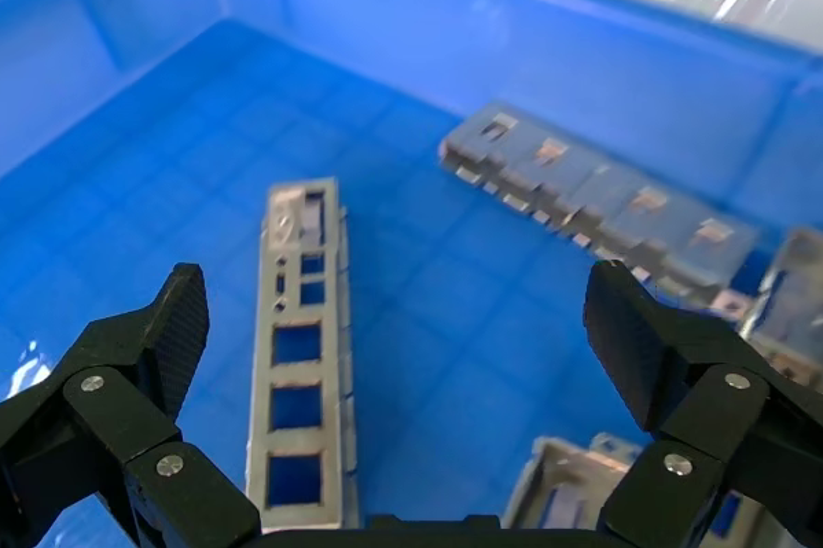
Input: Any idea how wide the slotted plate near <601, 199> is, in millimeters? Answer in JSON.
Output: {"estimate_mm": 38}
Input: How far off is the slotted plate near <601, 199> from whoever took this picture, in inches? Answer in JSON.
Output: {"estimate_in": 9}
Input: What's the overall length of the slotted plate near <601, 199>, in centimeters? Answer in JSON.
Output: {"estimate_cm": 12}
